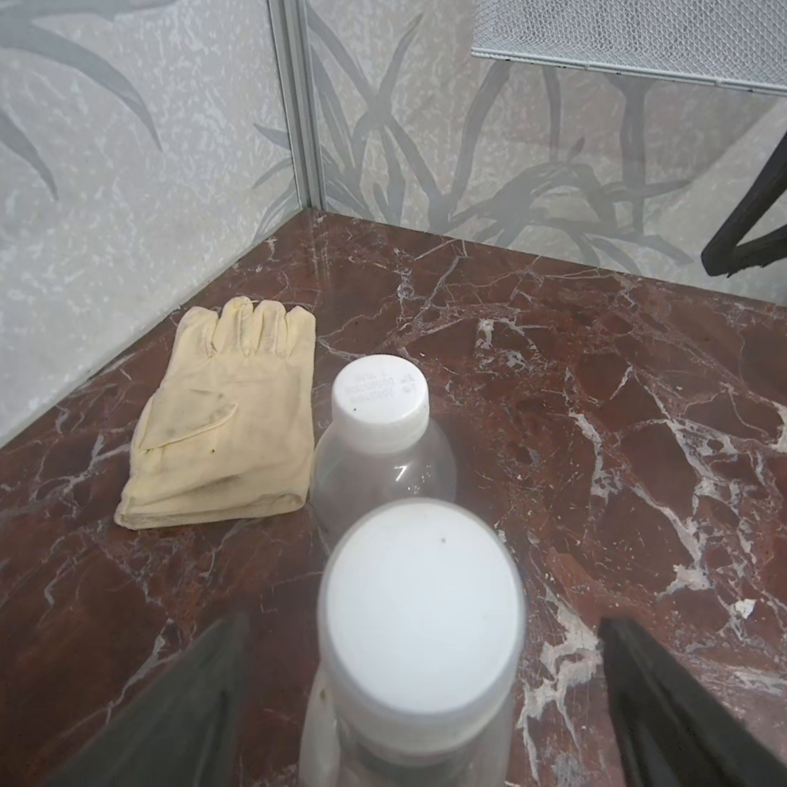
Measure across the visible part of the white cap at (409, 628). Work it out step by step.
Real size ≈ 3.7 cm
Edges: (319, 628), (524, 628)
Size in pixels = 524 - 319 = 205 px
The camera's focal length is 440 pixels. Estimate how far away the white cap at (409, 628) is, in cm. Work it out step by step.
Distance from the camera = focal length * real size / size in pixels = 440 * 3.7 / 205 = 7.9 cm
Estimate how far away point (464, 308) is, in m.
0.509
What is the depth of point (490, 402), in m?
0.409
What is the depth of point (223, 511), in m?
0.316
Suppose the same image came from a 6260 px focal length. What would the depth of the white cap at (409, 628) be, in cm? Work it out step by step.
Distance from the camera = focal length * real size / size in pixels = 6260 * 3.7 / 205 = 113.0 cm
